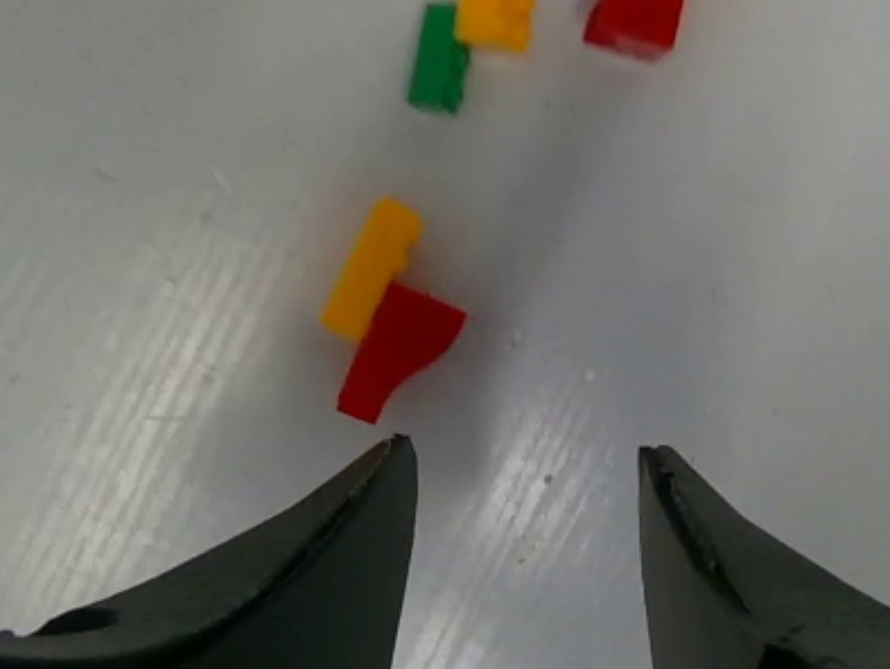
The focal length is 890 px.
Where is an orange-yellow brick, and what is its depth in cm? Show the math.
Pixel: (495, 3)
Edge pixels: (460, 4), (532, 13)
Apparent size = √((532 - 460)² + (13 - 4)²) = 73 px
True size ≈ 1.7 cm
Depth = focal length · true size / apparent size = 890 · 1.7 / 73 = 20.7 cm
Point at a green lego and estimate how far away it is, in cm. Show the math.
Pixel: (439, 75)
Edge pixels: (433, 109), (453, 5)
Apparent size = √((453 - 433)² + (109 - 5)²) = 106 px
True size ≈ 2.4 cm
Depth = focal length · true size / apparent size = 890 · 2.4 / 106 = 20.2 cm
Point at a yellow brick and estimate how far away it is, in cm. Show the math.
Pixel: (389, 233)
Edge pixels: (340, 335), (405, 206)
Apparent size = √((405 - 340)² + (335 - 206)²) = 144 px
True size ≈ 3.2 cm
Depth = focal length · true size / apparent size = 890 · 3.2 / 144 = 19.8 cm
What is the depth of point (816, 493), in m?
0.25
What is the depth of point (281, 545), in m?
0.10
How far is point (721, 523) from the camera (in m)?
0.11
